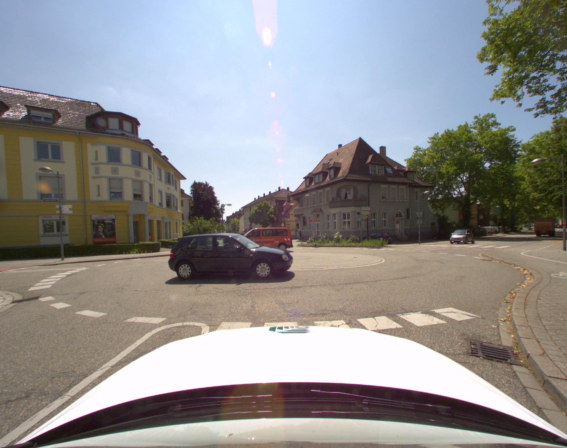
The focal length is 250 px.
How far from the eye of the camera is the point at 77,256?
18408 mm

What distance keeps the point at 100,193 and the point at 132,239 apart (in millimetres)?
5028

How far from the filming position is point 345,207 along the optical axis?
32006 millimetres

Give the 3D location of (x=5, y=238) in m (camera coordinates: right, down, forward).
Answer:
(-23.20, 1.18, 20.93)

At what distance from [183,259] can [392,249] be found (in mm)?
17865

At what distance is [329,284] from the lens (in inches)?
265

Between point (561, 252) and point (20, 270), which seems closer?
point (20, 270)

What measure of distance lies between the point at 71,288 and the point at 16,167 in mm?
22193

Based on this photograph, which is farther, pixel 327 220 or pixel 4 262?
pixel 327 220

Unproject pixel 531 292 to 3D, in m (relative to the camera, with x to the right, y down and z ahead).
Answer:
(5.46, 1.48, 5.34)

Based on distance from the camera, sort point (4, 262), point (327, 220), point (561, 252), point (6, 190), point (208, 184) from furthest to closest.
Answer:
point (208, 184), point (327, 220), point (6, 190), point (4, 262), point (561, 252)

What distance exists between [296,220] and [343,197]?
812 inches

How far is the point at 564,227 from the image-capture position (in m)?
14.7

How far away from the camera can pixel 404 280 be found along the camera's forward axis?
7.11m

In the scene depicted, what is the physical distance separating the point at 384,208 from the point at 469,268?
2685cm

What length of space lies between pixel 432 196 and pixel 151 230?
44.9m

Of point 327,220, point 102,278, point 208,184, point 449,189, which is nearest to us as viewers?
point 102,278

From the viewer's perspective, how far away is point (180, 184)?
143 feet

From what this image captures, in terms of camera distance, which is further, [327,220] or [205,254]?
[327,220]

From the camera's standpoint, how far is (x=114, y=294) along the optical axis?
6.51 metres

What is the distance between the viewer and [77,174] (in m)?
23.3

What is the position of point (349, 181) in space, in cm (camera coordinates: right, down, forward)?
(866, -545, 3240)

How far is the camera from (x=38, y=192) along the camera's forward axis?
22.1 meters
